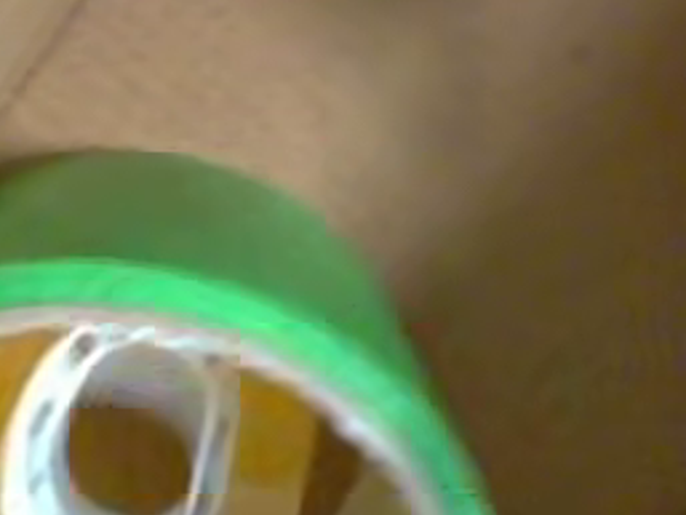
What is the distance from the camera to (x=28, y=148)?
12.2 cm

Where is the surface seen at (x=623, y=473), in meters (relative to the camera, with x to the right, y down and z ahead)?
(0.047, 0.037, 0.151)

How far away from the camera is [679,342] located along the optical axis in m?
0.144

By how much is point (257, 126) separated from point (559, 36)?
44mm

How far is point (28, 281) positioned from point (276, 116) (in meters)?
0.056

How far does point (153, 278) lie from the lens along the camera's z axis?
7.9 centimetres

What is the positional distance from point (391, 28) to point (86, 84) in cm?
4.3

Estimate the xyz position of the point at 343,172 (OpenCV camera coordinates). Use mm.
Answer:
(0, -12, 129)

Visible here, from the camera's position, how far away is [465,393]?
0.143m

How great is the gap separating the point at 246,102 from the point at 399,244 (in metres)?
0.031

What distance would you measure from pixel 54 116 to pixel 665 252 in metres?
0.094

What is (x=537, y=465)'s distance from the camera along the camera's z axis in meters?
0.148

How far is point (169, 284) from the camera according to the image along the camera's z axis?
0.259ft

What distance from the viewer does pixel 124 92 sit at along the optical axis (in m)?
0.121

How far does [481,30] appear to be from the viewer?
12.5 cm

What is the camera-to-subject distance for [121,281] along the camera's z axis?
0.256 ft

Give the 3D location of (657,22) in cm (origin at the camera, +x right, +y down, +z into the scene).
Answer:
(4.3, -3.3, 12.7)
